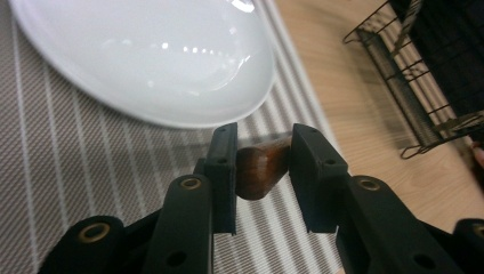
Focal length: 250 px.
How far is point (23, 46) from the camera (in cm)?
14.8
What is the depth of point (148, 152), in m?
0.16
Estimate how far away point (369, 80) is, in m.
0.39
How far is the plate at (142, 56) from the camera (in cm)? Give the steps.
True span ≈ 17.5 cm
Edge pixels: (51, 64), (273, 64)
Apparent span = 273 − 51 = 222 px
Distance from the camera = focal length × true span ÷ apparent span = 250 × 17.5 ÷ 222 = 19.7 cm
